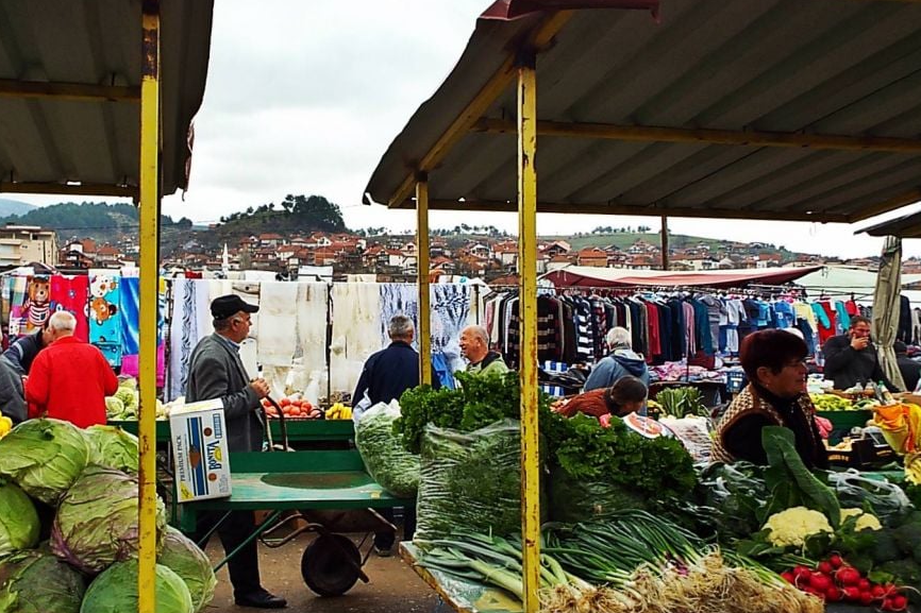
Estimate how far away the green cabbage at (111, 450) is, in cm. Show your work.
Endpoints: (89, 447), (138, 447)
Physical span ≈ 20.7 cm
Span in the image = 138 - 89 = 49 px
Focal length ≈ 820 px
Depth = focal length × physical span / span in the image = 820 × 20.7 / 49 = 346.4 cm
